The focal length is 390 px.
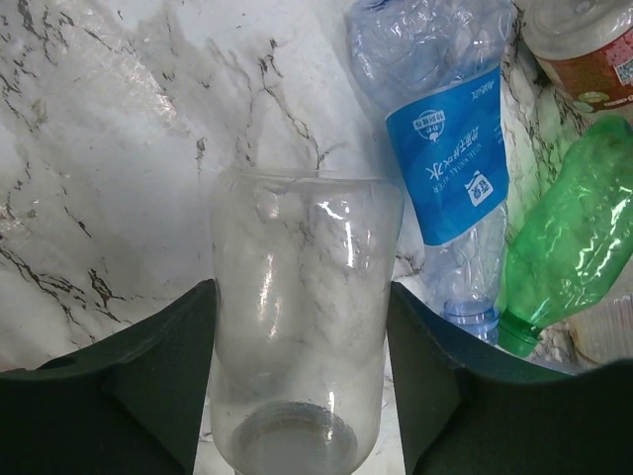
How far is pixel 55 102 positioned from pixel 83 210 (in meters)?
0.038

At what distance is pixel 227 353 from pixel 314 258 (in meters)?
0.048

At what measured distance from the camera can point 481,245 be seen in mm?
200

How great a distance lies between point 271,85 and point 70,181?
88mm

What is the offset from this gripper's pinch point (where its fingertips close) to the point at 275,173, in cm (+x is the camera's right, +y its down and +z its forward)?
(-1.3, -5.0, 2.8)

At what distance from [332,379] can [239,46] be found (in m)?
0.138

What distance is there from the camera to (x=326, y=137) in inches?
7.28

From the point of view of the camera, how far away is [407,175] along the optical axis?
0.167 m

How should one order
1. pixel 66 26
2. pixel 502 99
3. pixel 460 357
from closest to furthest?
pixel 460 357 → pixel 66 26 → pixel 502 99

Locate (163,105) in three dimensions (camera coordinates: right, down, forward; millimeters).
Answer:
(-60, -53, 149)

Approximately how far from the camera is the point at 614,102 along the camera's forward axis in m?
0.220

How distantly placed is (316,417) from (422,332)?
0.072 m

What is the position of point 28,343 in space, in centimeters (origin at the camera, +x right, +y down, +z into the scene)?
(-11.1, 3.8, 14.5)

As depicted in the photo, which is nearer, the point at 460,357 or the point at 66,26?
the point at 460,357

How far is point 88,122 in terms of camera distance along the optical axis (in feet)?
0.455

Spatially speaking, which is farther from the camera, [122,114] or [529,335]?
[529,335]

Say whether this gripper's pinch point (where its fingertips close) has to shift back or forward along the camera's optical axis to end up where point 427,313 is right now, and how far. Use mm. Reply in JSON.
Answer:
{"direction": "back", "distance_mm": 40}

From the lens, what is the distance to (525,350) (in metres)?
0.260

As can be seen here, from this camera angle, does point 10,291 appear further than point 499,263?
No

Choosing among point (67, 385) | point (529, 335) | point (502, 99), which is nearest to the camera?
point (67, 385)

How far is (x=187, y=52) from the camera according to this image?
149 millimetres

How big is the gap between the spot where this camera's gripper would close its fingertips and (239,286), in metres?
0.024

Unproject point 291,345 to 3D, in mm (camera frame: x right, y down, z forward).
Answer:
(-11, 38, 143)

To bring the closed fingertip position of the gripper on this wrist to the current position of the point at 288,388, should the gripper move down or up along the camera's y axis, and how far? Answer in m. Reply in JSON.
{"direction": "down", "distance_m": 0.036}

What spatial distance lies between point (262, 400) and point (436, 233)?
10.1 centimetres

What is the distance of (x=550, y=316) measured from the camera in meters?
0.248

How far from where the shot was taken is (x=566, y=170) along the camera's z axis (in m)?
0.241
